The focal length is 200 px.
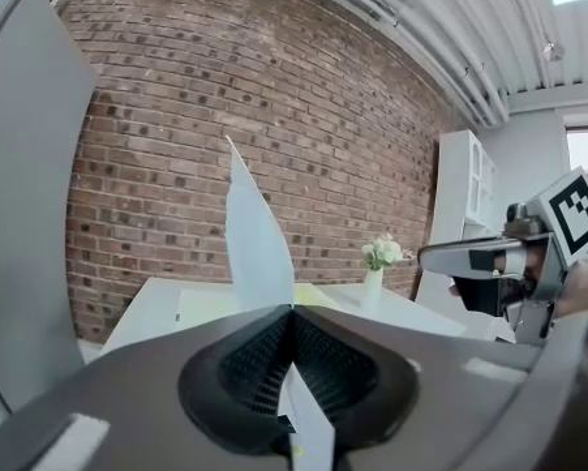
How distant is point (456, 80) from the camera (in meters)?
1.16

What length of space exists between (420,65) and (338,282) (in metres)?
1.92

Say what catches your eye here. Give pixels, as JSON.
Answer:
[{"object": "paper", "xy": [257, 248]}]

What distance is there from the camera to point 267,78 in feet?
2.40

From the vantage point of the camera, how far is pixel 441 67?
1.07 metres

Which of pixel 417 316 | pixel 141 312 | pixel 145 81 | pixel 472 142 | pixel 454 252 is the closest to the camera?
pixel 454 252

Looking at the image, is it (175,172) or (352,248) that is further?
(352,248)

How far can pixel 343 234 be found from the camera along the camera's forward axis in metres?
1.06

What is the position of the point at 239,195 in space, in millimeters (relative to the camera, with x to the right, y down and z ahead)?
(-39, -28, 135)

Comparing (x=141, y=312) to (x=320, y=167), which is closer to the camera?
(x=141, y=312)

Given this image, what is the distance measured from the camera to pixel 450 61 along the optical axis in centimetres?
98.3

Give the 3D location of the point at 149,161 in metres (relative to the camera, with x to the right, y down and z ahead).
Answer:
(-0.560, -0.273, 0.623)

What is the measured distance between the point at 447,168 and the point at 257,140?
4.650ft

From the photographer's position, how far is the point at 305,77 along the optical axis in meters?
0.80

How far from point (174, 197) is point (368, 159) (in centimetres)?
101.8

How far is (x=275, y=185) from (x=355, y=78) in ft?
2.71

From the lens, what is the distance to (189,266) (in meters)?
0.77

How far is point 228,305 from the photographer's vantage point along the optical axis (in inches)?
26.01
